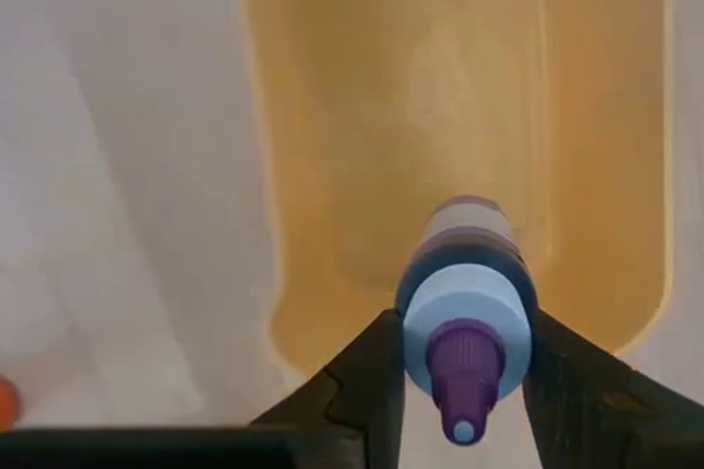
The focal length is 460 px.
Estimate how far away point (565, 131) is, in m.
0.213
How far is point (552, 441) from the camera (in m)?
0.079
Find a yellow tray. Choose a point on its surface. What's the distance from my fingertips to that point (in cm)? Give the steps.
Where the fingertips would meet: pixel (452, 333), depth ≈ 10.9 cm
Yellow tray: pixel (439, 99), depth ≈ 21.8 cm
Forward = object depth - fingertip depth = 21.8 - 10.9 = 10.9 cm
Right of the fingertips ≈ 0.5 cm
Down from the fingertips ≈ -9.2 cm
Distance = √(forward² + right² + down²) = √(10.9² + 0.5² + (-9.2)²) = 14.3 cm
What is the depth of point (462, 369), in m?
0.083
